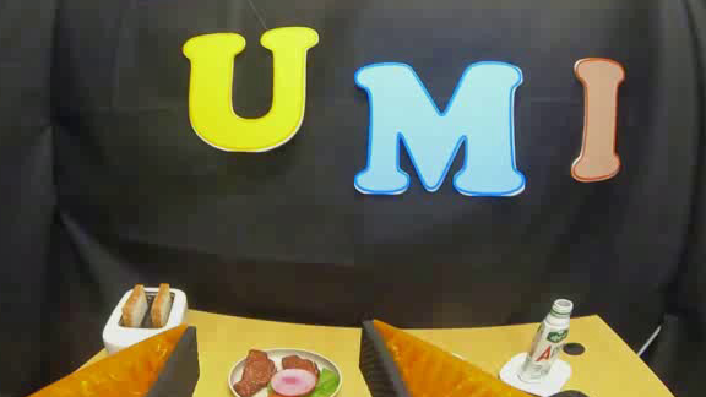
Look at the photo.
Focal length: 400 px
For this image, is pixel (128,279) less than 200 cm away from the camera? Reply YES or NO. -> YES
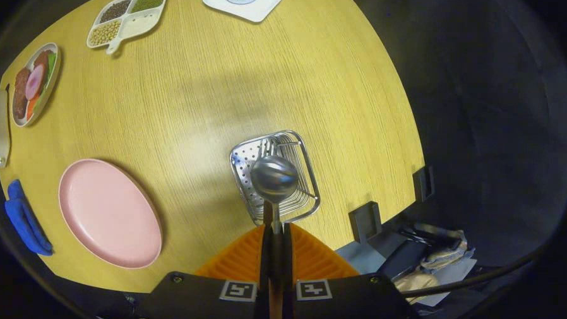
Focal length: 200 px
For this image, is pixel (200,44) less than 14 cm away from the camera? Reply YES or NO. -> NO
